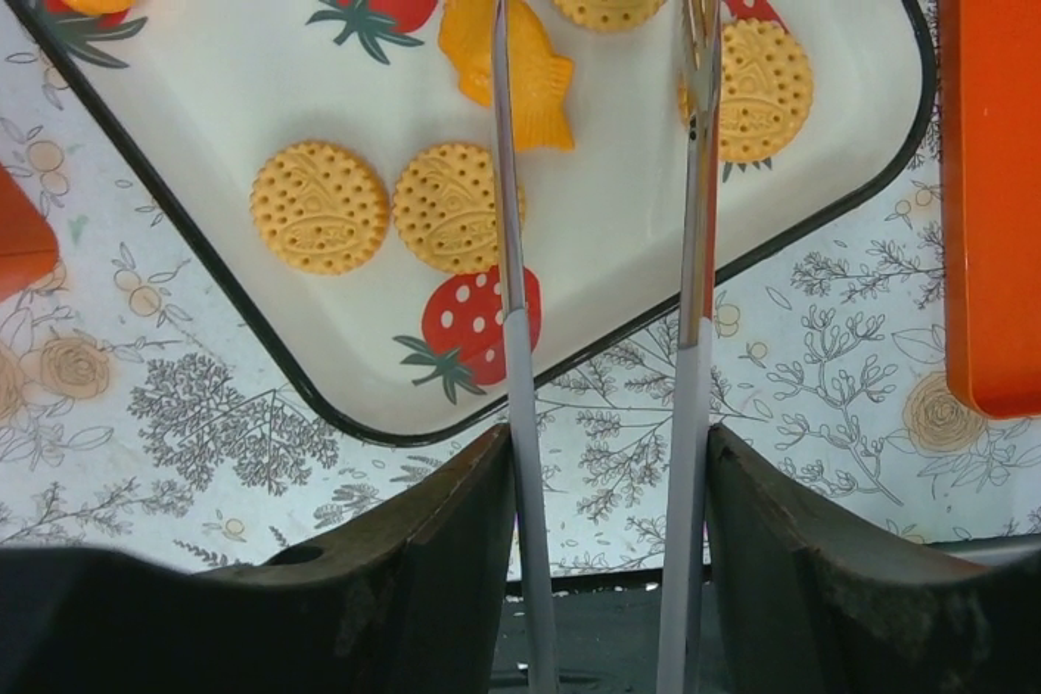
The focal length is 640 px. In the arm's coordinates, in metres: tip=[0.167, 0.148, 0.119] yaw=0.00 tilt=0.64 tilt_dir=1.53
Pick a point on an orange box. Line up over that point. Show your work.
Orange box: pixel (19, 239)
Going straight down, the gripper lands at: (606, 347)
Gap right in the image ≈ -0.214 m
Gap up in the image ≈ 0.044 m
Image right, in the arm's axes = (cos(yaw), sin(yaw)) = (cos(0.00), sin(0.00)) = (1.000, 0.000)
Image up, in the arm's axes = (-sin(yaw), cos(yaw)) = (0.000, 1.000)
Move = gap right × image right + gap up × image up = -0.214 × (1.000, 0.000) + 0.044 × (0.000, 1.000) = (-0.214, 0.044) m
Target = tip + move = (0.167, 0.148) + (-0.214, 0.044) = (-0.047, 0.192) m
Distance to move = √((-0.214)² + 0.044²) = 0.218 m
Already lined up (within 0.02 m)? 0.218 ≥ 0.02, so no
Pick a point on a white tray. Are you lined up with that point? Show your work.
White tray: pixel (214, 81)
Going straight down, the gripper lands at: (606, 347)
Gap right in the image ≈ -0.141 m
Gap up in the image ≈ 0.099 m
Image right, in the arm's axes = (cos(yaw), sin(yaw)) = (cos(0.00), sin(0.00)) = (1.000, 0.000)
Image up, in the arm's axes = (-sin(yaw), cos(yaw)) = (0.000, 1.000)
Move = gap right × image right + gap up × image up = -0.141 × (1.000, 0.000) + 0.099 × (0.000, 1.000) = (-0.141, 0.099) m
Target = tip + move = (0.167, 0.148) + (-0.141, 0.099) = (0.026, 0.247) m
Distance to move = √((-0.141)² + 0.099²) = 0.172 m
Lined up (within 0.02 m)? 0.172 ≥ 0.02, so no
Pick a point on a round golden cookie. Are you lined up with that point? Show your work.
Round golden cookie: pixel (444, 190)
Going straight down, the gripper lands at: (606, 347)
Gap right in the image ≈ -0.058 m
Gap up in the image ≈ 0.059 m
Image right, in the arm's axes = (cos(yaw), sin(yaw)) = (cos(0.00), sin(0.00)) = (1.000, 0.000)
Image up, in the arm's axes = (-sin(yaw), cos(yaw)) = (0.000, 1.000)
Move = gap right × image right + gap up × image up = -0.058 × (1.000, 0.000) + 0.059 × (0.000, 1.000) = (-0.058, 0.059) m
Target = tip + move = (0.167, 0.148) + (-0.058, 0.059) = (0.109, 0.207) m
Distance to move = √((-0.058)² + 0.059²) = 0.083 m
Lined up (within 0.02 m)? 0.083 ≥ 0.02, so no
